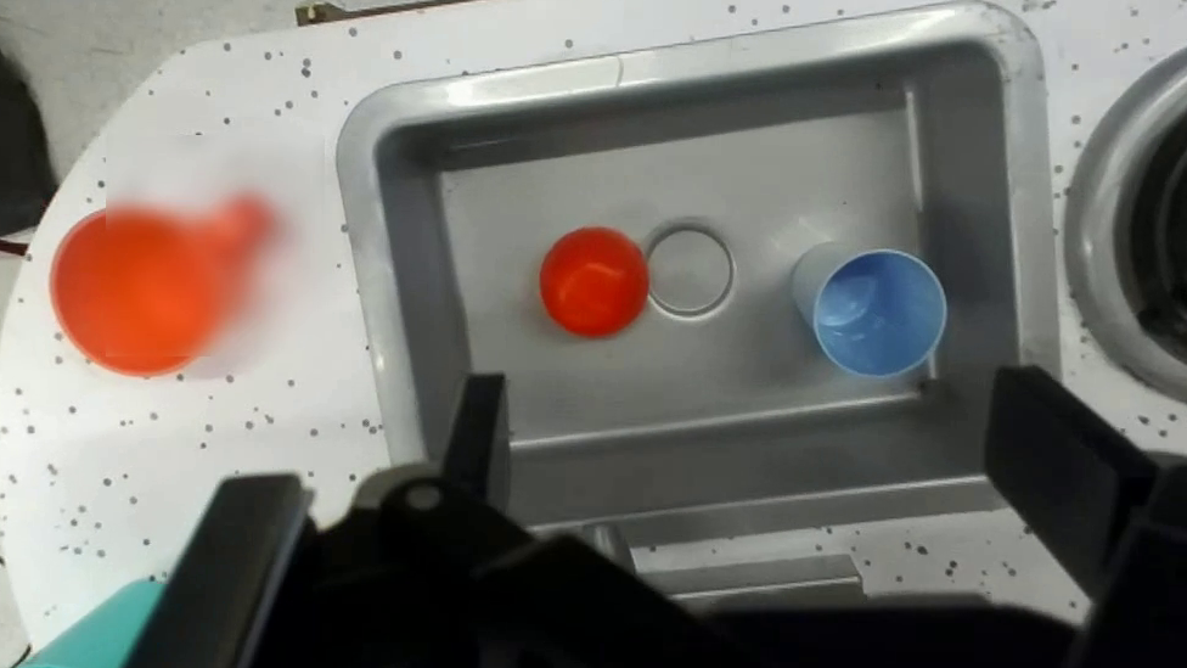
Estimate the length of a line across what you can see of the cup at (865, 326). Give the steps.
Actual span ≈ 4.5 cm
Edges: (859, 374), (875, 250)
Apparent span = √((875 - 859)² + (374 - 250)²) = 125 px
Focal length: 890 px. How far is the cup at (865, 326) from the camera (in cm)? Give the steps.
Distance = focal length × actual span / apparent span = 890 × 4.5 / 125 = 32.0 cm
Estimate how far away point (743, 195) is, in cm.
37.6
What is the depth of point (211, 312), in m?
0.304
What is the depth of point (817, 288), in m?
0.331
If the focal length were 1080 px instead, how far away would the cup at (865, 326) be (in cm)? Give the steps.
Distance = focal length × actual span / apparent span = 1080 × 4.5 / 125 = 38.9 cm
